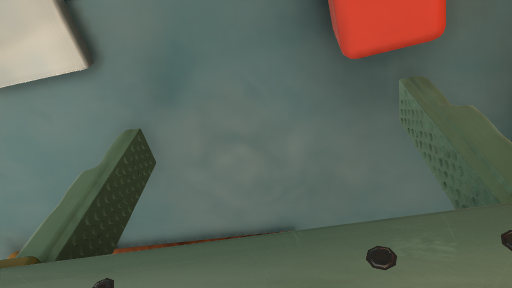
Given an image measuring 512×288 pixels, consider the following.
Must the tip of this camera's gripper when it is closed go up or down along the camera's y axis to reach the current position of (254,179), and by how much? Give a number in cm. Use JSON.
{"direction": "down", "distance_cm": 2.9}

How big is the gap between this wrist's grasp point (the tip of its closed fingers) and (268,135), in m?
0.03

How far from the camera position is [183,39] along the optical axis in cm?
15.8

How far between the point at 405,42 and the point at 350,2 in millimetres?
24

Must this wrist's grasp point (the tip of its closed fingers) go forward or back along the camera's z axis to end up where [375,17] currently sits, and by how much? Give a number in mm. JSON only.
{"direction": "back", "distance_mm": 39}

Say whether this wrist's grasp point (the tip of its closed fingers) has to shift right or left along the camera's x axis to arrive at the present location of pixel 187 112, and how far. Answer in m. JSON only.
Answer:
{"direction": "left", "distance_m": 0.040}

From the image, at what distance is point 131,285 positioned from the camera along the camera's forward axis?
64mm

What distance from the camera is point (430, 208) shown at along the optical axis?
20.1cm

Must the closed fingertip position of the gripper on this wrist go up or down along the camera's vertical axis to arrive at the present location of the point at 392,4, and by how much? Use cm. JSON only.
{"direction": "up", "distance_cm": 3.6}

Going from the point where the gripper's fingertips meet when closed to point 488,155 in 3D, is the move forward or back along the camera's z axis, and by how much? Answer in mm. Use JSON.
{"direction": "back", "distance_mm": 63}

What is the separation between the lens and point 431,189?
0.19m

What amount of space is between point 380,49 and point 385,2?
1.5cm

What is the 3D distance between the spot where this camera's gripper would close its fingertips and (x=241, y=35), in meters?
0.04

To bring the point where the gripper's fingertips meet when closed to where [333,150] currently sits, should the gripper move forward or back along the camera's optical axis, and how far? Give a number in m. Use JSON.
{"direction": "forward", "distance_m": 0.032}

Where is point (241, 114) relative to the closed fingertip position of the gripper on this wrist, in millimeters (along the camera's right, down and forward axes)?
(-12, -6, 25)

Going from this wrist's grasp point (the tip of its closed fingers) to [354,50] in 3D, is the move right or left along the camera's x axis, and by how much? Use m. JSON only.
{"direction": "right", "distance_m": 0.029}

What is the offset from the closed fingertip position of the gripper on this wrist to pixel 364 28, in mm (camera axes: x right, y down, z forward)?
(31, -30, -37)

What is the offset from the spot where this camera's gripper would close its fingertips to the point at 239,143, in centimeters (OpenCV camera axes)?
(-1.4, 0.8, 3.5)

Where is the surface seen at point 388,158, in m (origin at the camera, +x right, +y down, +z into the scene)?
(0.070, 0.008, 0.185)

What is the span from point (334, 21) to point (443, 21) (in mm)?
35
